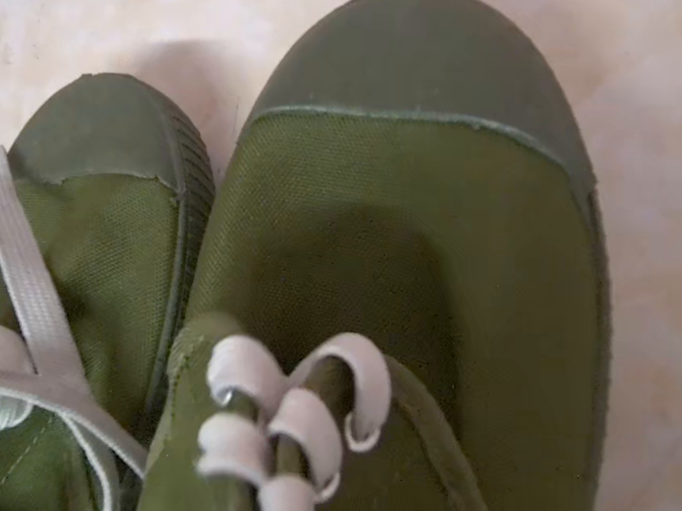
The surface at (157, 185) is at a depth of 0.158m.
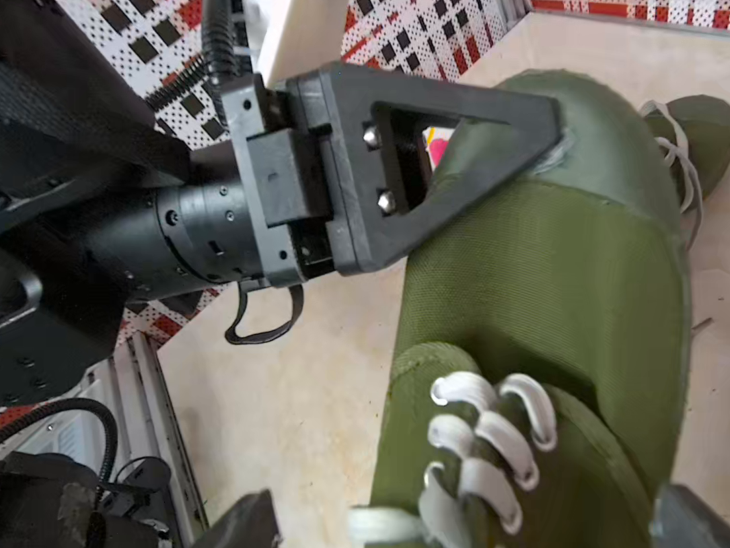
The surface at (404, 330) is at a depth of 0.155m.
